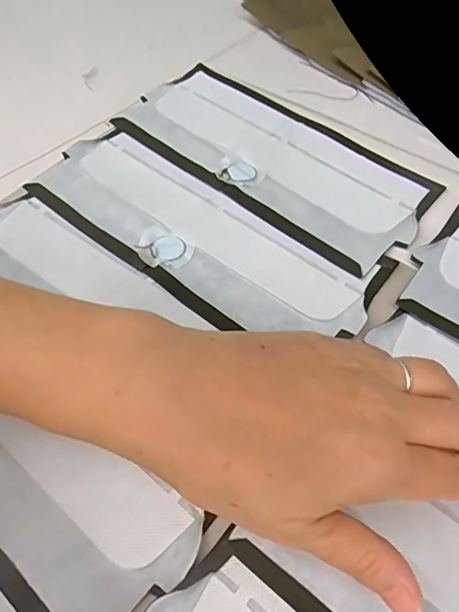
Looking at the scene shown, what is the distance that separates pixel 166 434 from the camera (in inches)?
6.30

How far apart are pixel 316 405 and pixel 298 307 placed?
0.111 m

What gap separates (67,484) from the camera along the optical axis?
228 millimetres

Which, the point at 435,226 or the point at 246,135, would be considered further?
the point at 246,135

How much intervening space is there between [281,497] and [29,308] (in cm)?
11.5

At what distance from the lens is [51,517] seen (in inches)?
8.65

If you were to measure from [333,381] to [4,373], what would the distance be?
118mm

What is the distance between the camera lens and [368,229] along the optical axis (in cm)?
31.0

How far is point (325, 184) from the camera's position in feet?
1.099

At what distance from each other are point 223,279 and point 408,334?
112mm

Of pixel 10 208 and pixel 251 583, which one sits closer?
pixel 251 583

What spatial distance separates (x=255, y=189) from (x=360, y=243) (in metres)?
0.083

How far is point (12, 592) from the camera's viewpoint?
0.657 ft

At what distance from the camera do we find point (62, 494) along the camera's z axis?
22.6cm

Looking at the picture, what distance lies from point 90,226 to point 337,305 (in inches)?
6.79

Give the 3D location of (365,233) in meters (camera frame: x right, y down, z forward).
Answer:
(0.089, -0.047, 0.308)

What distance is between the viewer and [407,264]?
0.294 meters

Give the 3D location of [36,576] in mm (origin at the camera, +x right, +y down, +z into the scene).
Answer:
(-84, 117, 204)

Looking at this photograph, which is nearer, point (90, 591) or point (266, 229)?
point (90, 591)

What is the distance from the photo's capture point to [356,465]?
169mm

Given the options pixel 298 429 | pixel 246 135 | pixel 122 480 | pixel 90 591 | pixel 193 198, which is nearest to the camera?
pixel 298 429

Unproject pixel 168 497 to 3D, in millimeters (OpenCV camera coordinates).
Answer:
(-29, 91, 224)

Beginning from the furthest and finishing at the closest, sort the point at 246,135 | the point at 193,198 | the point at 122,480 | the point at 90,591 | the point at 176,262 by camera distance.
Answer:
the point at 246,135
the point at 193,198
the point at 176,262
the point at 122,480
the point at 90,591
